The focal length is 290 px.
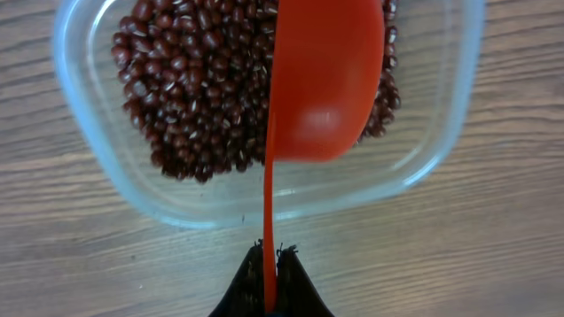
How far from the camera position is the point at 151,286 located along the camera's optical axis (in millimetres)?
264

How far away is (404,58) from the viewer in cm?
18.6

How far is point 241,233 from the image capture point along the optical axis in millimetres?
244

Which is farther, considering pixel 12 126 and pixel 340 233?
pixel 340 233

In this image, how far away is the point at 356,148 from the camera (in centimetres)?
21.6

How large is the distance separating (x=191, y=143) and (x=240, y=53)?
0.05 m

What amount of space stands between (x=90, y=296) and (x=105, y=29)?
237 mm

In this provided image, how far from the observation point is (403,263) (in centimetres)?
29.0

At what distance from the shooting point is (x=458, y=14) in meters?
0.18

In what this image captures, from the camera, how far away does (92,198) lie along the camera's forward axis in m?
0.21

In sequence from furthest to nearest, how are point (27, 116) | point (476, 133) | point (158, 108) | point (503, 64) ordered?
point (476, 133) → point (503, 64) → point (27, 116) → point (158, 108)

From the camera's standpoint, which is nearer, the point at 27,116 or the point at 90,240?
the point at 27,116

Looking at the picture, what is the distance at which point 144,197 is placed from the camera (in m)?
0.21

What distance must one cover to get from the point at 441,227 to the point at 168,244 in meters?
0.25

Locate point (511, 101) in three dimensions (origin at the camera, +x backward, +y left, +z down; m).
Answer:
(-0.211, -0.168, -0.042)

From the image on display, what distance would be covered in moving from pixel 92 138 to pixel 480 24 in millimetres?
261

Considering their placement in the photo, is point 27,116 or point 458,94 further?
point 458,94

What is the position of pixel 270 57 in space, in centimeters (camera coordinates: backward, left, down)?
(-14.3, 0.6, -5.1)

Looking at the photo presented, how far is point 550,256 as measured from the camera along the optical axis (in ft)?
1.03

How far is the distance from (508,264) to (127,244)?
385mm

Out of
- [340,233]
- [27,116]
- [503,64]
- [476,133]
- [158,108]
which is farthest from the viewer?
[340,233]

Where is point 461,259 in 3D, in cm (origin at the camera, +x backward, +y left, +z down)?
(-29.8, -18.6, 10.4)

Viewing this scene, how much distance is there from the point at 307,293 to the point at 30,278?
0.955 ft
